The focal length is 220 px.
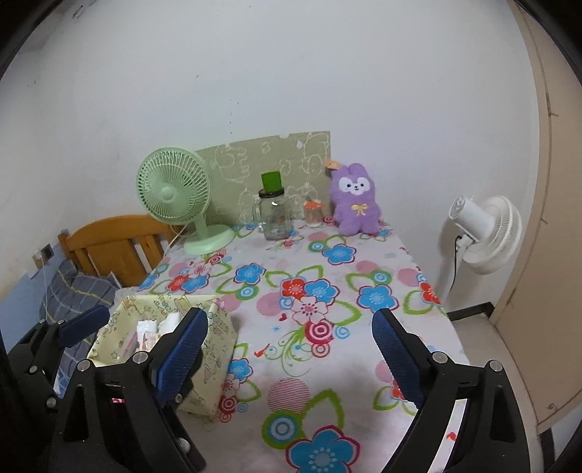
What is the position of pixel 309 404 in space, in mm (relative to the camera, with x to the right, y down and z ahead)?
(26, 202, 241)

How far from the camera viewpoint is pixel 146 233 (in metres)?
0.761

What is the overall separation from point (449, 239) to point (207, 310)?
908 mm

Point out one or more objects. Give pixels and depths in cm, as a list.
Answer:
- yellow fabric box (215, 355): 26.2 cm
- purple plush rabbit (355, 200): 58.4 cm

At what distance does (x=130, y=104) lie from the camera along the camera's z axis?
52.9 centimetres

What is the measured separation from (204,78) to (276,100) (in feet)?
0.807

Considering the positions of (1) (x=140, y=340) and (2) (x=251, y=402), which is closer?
(2) (x=251, y=402)

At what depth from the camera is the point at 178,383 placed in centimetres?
7.0

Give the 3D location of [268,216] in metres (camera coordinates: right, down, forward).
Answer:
(-0.057, -0.090, 0.604)

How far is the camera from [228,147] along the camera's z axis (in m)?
0.638

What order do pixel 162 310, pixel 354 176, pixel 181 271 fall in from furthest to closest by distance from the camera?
pixel 354 176, pixel 181 271, pixel 162 310

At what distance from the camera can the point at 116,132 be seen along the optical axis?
1.897 ft

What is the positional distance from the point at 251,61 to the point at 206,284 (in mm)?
646

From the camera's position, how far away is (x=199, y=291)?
47.4 centimetres

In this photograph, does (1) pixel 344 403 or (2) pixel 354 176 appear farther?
(2) pixel 354 176

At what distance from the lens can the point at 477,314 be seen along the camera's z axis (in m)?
1.005

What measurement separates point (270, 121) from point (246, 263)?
16.70 inches

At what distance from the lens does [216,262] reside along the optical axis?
573mm
